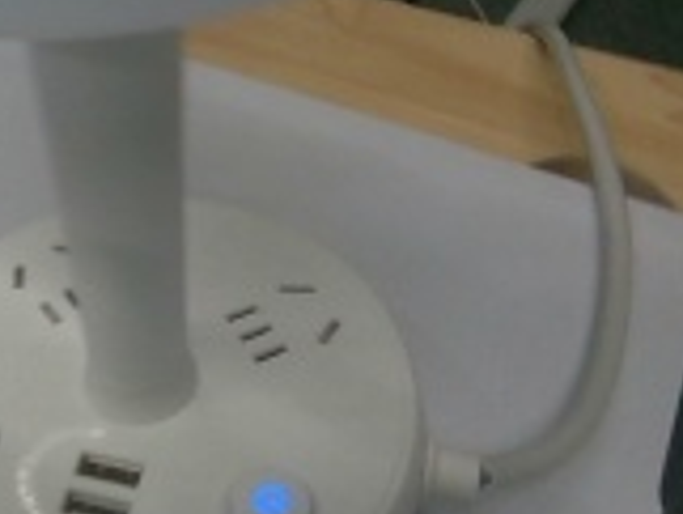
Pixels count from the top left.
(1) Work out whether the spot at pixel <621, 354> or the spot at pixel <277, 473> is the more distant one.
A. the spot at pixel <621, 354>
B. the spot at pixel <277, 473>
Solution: A. the spot at pixel <621, 354>
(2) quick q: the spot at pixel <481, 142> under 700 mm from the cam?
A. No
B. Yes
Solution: B. Yes
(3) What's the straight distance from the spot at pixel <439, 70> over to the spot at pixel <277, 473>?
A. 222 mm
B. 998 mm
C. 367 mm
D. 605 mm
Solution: A. 222 mm
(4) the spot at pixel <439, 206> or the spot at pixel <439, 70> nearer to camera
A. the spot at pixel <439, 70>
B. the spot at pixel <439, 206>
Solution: B. the spot at pixel <439, 206>
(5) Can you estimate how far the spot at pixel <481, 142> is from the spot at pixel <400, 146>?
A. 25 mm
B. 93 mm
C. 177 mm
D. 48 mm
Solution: D. 48 mm
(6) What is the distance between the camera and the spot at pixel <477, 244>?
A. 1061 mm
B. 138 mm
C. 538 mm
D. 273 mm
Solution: D. 273 mm
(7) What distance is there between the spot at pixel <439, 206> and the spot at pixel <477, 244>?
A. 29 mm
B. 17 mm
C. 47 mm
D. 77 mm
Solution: B. 17 mm
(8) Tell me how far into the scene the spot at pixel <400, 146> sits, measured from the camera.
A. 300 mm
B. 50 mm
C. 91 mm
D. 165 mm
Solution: A. 300 mm
